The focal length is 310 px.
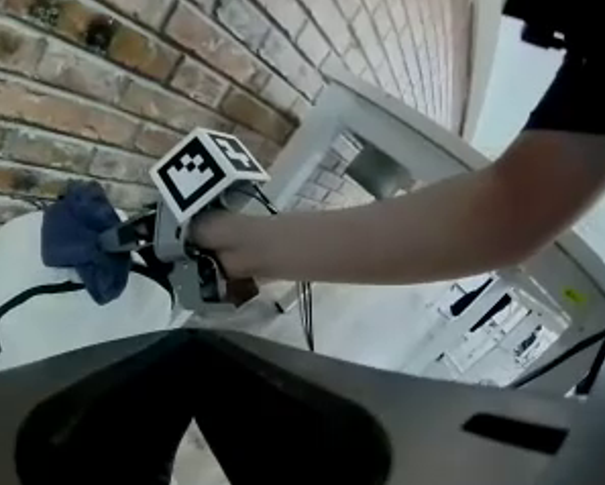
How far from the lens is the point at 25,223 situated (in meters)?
0.265

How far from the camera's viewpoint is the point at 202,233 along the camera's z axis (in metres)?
0.264

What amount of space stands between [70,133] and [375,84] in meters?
0.802

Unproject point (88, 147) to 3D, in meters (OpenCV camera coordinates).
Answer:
(-0.284, -0.125, 0.332)

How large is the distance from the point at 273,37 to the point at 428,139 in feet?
0.941

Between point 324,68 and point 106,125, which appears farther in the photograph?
point 324,68

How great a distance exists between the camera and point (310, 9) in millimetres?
457

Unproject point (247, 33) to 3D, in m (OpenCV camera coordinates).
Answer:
(-0.063, -0.313, 0.398)

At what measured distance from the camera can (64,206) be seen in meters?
0.279

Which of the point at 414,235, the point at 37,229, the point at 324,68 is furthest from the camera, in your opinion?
the point at 324,68

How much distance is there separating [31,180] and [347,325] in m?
1.957

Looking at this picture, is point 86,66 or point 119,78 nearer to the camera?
point 86,66

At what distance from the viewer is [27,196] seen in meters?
0.307

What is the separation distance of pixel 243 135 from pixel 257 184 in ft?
1.076

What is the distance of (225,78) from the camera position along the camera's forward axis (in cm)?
43.0

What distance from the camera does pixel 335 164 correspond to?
21.60 inches

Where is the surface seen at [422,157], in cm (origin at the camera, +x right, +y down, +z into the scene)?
(16.9, -10.9, 43.0)

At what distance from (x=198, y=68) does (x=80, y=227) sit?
0.922 feet

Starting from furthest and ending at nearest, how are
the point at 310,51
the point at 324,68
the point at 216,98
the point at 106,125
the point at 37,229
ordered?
the point at 324,68
the point at 310,51
the point at 216,98
the point at 106,125
the point at 37,229

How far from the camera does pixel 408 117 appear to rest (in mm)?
425

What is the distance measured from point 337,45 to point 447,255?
532mm

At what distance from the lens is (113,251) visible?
0.934 feet

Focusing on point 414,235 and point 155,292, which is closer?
point 414,235
